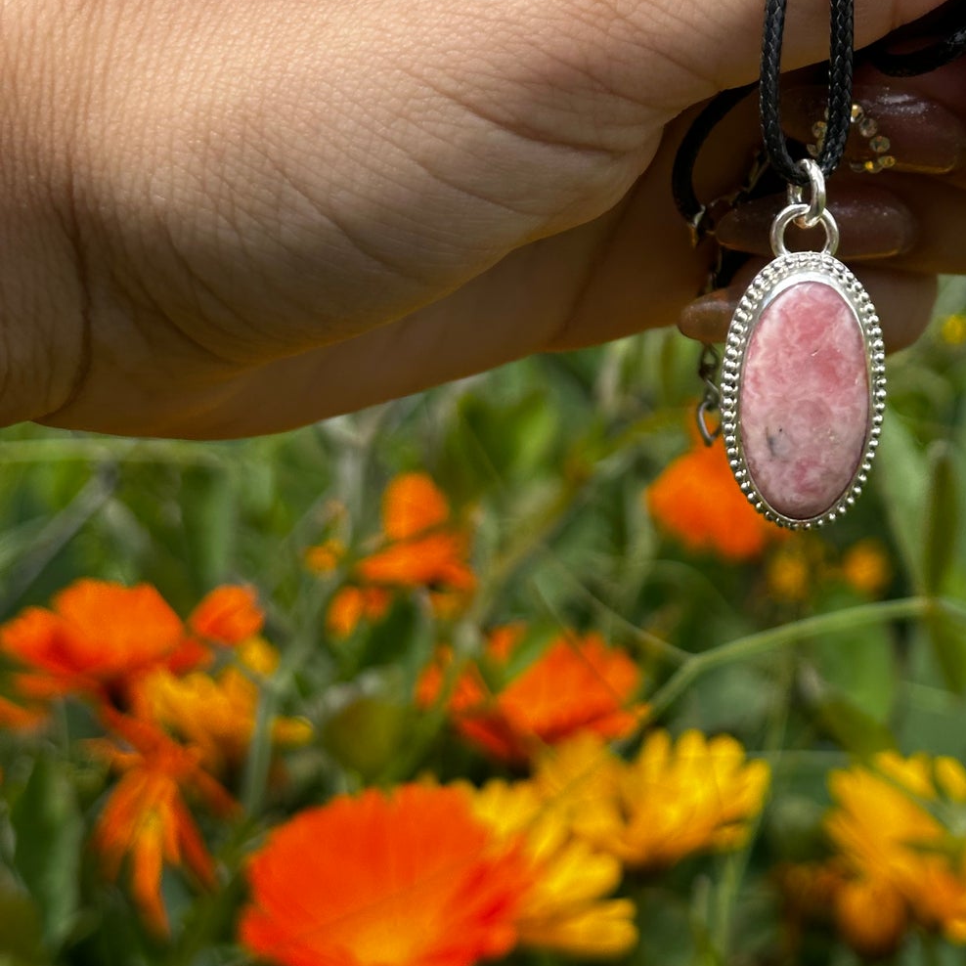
For a 4.6 centimetres opening, is the silver bezel setting at pixel column 735, row 364 narrow enough? Yes or no?
yes

Ignore everything else; how wide is the pendant at pixel column 803, row 377?
approximately 1.9 centimetres

Need the pendant at pixel column 803, row 377's length.
approximately 4.3 centimetres

Could you work out the distance between the pendant at pixel column 803, row 377 and the silver bezel setting at pixel column 735, row 364?
approximately 0.8 centimetres

